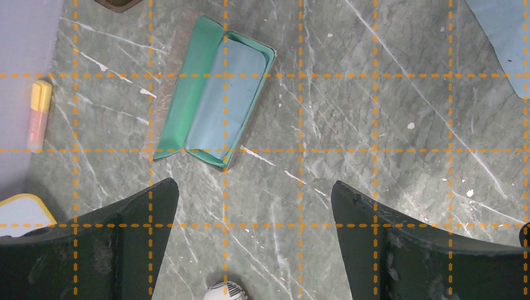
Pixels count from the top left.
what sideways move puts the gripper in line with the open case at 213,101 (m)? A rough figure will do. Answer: Left 0.06 m.
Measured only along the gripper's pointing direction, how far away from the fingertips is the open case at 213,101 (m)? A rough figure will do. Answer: 0.17 m.
